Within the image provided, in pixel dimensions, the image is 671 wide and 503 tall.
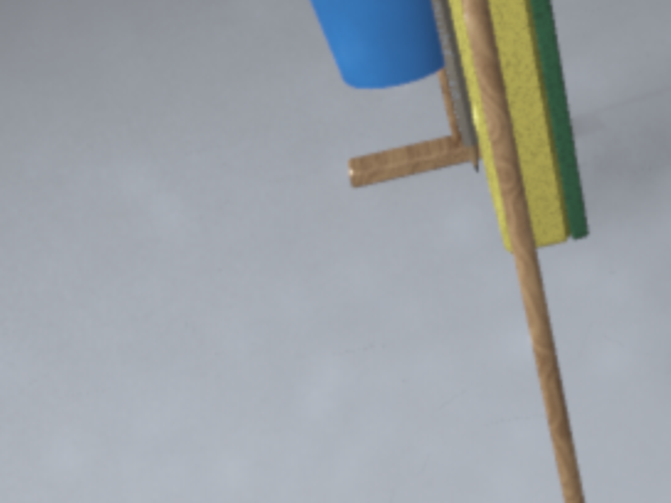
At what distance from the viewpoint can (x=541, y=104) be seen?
0.365 m

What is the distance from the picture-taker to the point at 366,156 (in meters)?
0.867

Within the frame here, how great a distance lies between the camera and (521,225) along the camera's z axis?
12.04 inches

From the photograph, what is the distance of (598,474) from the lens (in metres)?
0.517

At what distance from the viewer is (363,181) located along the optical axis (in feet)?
2.785
